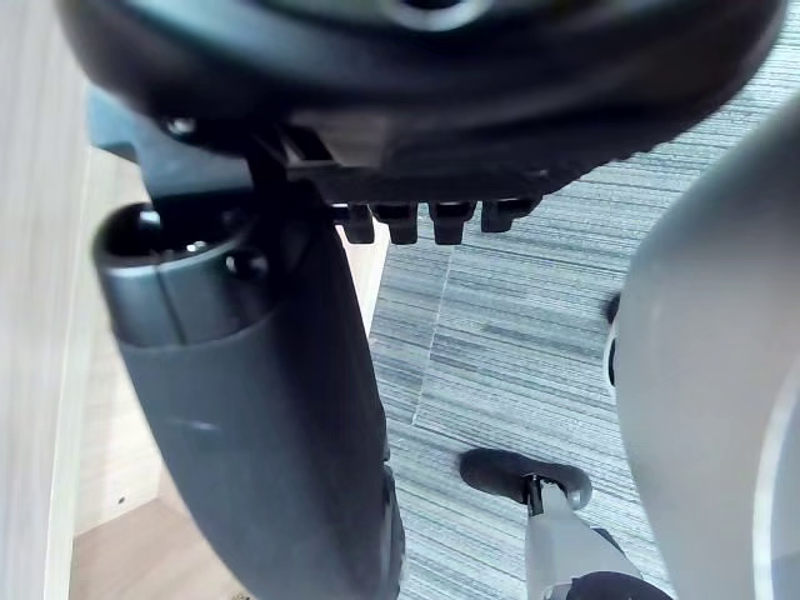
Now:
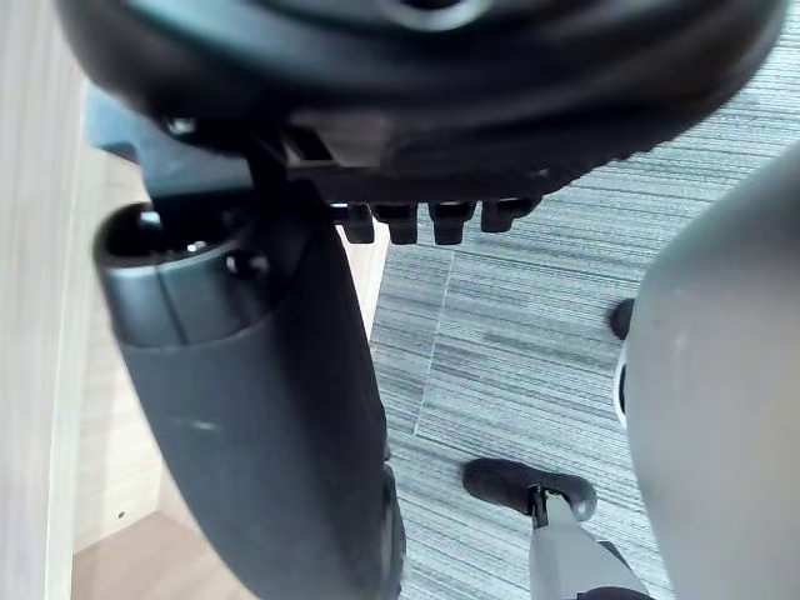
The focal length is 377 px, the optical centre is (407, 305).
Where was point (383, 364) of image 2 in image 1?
[382, 354]
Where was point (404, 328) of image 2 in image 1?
[404, 319]
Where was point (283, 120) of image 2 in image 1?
on the gripper
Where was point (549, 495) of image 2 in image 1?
[544, 484]
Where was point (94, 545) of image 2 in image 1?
[94, 529]
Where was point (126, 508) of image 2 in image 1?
[127, 494]
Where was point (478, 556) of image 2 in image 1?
[474, 546]
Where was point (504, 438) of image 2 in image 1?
[501, 428]
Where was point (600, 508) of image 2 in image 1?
[595, 498]
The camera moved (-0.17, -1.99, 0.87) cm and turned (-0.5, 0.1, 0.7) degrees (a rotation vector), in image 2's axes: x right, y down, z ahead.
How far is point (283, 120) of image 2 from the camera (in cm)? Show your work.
In image 1: it moves with the camera, so can't triangulate
Depth ≈ 5.0 cm
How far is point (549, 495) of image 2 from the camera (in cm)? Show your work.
In image 1: (544, 484)
Lens distortion: small
Without the rotation = (544, 484) rotated by (0.5, -0.1, -0.7) degrees = (545, 478)
Shift in y = 478 − 495 = -17 px
Pixels from centre = 478 − 305 = 173 px
Depth = (focal length × move down − pixels from centre × move ahead) / shift = (377 × (-1.99) − 173 × 0.87) / (-17) = (-750.23 − 150.51) / (-17) = -900.74 / (-17) = 53.0 cm
